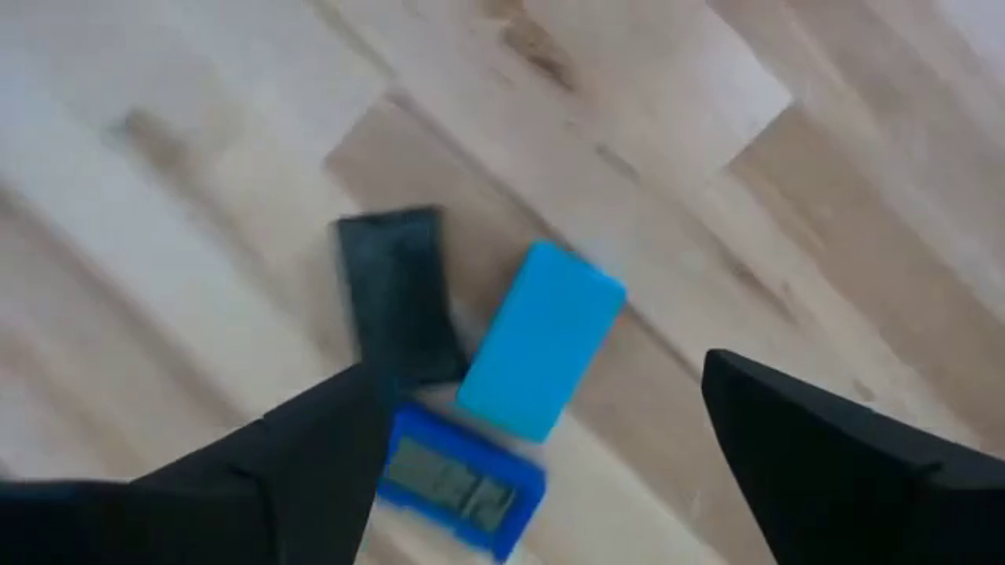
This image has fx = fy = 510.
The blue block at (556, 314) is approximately 3 cm in width.
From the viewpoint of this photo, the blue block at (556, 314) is 17 cm away.
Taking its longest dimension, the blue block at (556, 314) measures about 6 cm.
